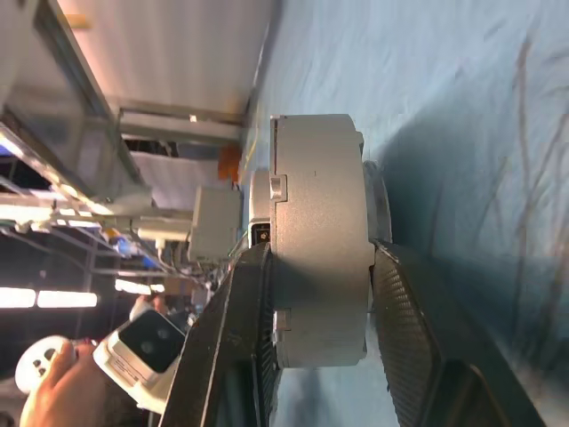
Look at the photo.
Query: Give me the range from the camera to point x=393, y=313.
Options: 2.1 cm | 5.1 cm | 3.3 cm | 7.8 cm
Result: 7.8 cm
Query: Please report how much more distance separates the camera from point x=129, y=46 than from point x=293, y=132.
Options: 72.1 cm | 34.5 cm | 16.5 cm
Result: 72.1 cm
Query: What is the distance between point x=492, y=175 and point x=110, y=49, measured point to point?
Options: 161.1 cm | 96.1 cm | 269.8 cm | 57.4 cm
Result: 96.1 cm
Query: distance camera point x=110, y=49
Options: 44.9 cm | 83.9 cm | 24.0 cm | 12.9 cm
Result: 83.9 cm
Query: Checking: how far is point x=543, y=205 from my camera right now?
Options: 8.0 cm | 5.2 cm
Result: 8.0 cm
